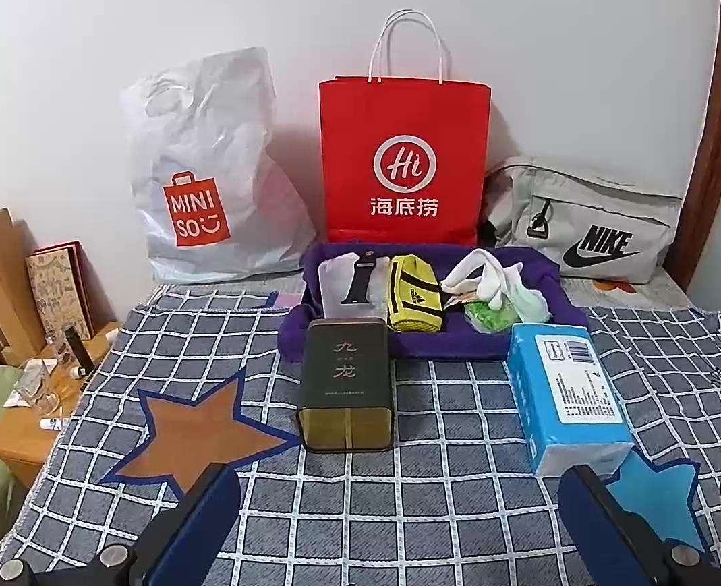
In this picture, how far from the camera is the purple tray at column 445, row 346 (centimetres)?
43.4

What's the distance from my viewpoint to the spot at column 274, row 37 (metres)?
0.553

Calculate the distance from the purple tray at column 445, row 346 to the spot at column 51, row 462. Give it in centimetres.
44.9

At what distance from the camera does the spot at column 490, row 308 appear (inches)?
18.4

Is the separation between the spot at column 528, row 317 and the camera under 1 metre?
yes

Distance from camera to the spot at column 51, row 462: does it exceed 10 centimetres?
yes

